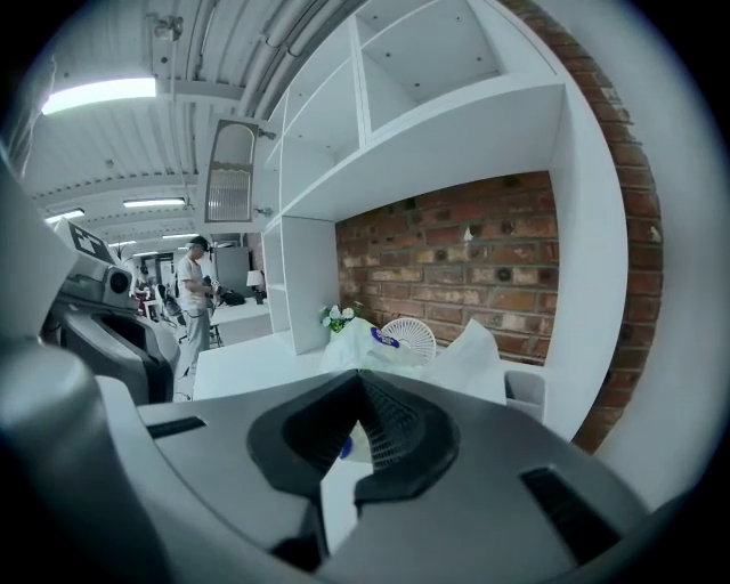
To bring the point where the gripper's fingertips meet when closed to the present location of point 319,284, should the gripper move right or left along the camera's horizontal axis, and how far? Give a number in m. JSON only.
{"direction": "left", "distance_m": 0.155}

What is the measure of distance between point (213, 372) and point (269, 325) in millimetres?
903

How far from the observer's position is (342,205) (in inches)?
20.03

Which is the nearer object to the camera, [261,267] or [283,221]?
[283,221]

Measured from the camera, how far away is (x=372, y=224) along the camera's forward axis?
653mm

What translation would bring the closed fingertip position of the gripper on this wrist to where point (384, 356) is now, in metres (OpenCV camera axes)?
(0.025, 0.001, 0.022)

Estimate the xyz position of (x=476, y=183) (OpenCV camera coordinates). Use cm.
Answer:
(30.4, -27.9, 36.9)

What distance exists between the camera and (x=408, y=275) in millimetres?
572

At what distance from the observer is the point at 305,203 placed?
461 mm

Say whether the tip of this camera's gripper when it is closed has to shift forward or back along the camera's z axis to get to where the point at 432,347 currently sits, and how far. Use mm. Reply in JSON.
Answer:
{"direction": "forward", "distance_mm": 243}

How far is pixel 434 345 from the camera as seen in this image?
351 millimetres

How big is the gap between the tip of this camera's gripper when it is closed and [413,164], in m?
0.356

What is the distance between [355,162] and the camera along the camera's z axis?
273mm

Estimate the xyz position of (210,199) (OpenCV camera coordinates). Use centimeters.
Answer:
(-66.3, -38.8, 56.2)

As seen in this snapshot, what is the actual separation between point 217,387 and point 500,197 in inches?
37.10

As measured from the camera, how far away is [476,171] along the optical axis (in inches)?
11.25

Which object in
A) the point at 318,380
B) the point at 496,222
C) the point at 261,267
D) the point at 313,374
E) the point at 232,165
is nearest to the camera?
the point at 318,380

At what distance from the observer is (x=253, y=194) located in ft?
2.246

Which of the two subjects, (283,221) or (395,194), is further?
(283,221)

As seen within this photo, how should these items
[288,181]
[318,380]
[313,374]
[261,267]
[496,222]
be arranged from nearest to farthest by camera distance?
[318,380]
[496,222]
[313,374]
[288,181]
[261,267]

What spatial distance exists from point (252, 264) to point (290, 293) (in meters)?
2.436

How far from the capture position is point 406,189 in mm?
407

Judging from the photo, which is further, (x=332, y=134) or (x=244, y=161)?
(x=244, y=161)

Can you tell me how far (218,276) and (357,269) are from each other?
97.97 inches

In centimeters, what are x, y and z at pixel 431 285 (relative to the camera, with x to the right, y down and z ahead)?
(21.8, -0.6, 51.7)

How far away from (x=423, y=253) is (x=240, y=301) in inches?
82.65

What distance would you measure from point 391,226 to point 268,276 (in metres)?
0.599
